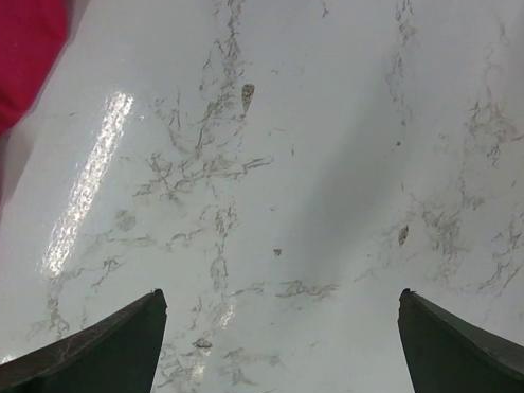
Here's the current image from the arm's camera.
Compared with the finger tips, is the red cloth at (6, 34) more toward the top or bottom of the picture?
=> The red cloth at (6, 34) is nearer the top of the picture than the finger tips.
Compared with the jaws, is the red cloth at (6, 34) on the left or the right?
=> From what I can see, left.
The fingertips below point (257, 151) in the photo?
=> Yes.
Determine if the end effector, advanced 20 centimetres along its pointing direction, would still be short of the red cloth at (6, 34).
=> No.
